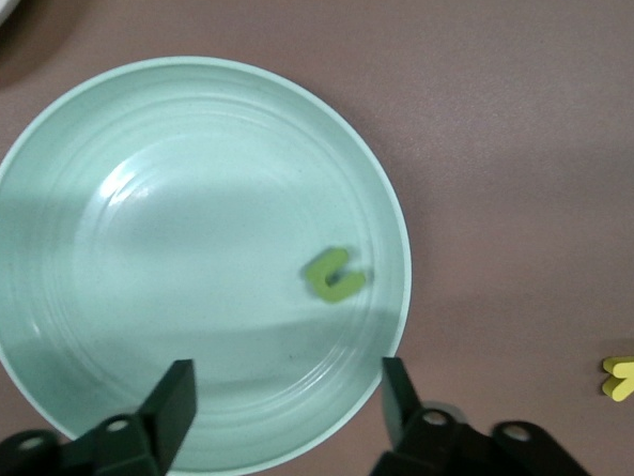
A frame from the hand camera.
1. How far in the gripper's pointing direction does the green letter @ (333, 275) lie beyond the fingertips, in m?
About 0.048m along the axis.
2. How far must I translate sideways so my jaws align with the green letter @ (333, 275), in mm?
About 20mm right.
